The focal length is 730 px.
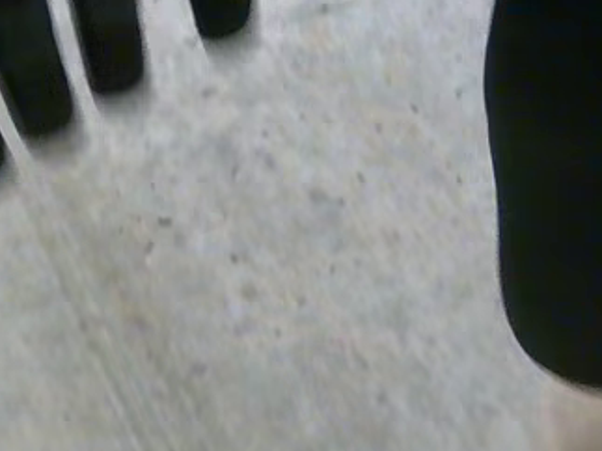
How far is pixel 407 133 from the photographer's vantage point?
654 mm

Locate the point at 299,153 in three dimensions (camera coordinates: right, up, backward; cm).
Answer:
(-0.3, 5.7, -59.9)

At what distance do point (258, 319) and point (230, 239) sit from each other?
0.06 meters

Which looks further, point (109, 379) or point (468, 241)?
point (468, 241)

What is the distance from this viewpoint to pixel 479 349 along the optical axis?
584mm

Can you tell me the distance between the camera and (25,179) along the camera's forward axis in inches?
19.51

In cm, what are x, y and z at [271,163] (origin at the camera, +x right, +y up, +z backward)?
(-2.5, 4.9, -58.4)

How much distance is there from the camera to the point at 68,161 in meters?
0.52

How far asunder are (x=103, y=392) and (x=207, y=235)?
0.14 metres

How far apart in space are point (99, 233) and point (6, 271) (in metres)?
0.07

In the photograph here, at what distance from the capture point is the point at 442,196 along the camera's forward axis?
63.8 centimetres

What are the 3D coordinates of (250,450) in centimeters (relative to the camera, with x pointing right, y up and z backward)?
(-3.4, -14.9, -47.6)

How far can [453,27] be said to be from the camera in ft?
2.42

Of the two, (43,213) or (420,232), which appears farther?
(420,232)

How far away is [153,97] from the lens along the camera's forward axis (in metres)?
0.57

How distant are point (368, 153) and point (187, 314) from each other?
0.721 feet

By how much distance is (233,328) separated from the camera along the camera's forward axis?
0.51 metres

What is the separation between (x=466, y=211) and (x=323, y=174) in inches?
5.24

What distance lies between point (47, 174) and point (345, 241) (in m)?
0.23

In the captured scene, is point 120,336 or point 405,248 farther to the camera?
point 405,248

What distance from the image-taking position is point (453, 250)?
617 mm
